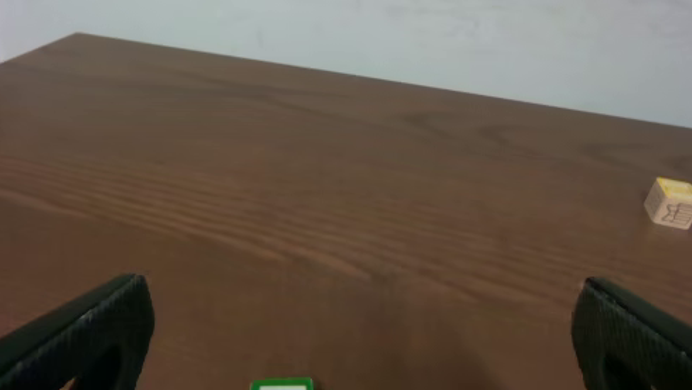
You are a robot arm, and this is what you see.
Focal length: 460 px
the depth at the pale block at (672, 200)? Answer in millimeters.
385 mm.

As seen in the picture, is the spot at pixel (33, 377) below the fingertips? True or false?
True.

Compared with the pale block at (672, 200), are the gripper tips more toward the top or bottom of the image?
Bottom.

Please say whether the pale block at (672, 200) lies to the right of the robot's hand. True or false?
True.

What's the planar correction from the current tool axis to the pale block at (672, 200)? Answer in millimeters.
265 mm to the right, 145 mm down.

